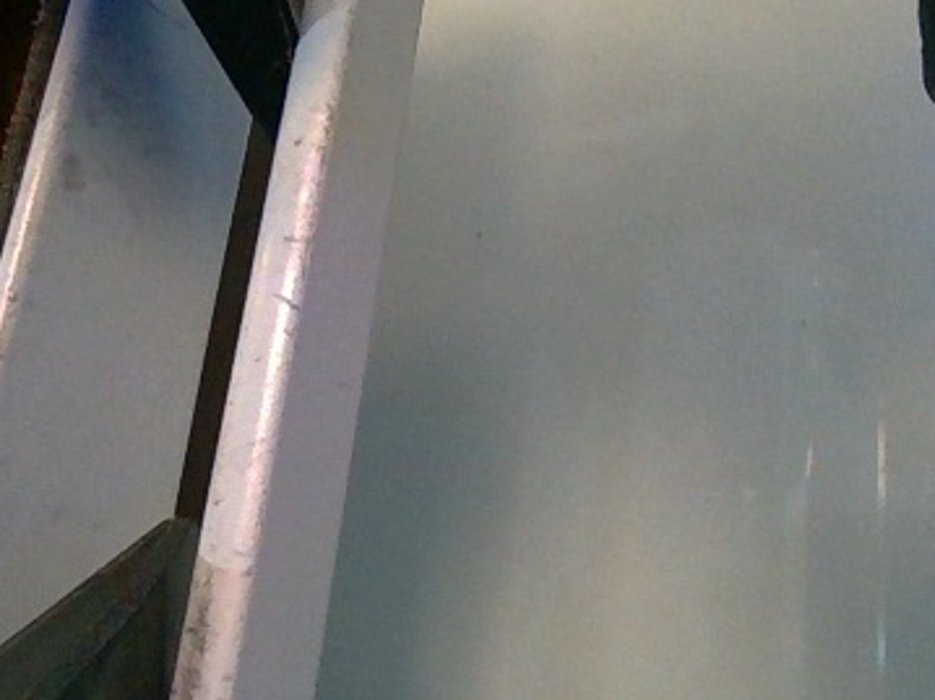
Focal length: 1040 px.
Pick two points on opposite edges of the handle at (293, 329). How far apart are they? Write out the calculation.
Real size ~ 1.3 cm
Opposite edges: (243, 320), (368, 344)
Size in the image = sqrt((368 - 243)**2 + (344 - 320)**2) = 127 px
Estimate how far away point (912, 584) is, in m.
0.221
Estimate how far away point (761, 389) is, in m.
0.250
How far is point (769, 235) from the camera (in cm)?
26.2
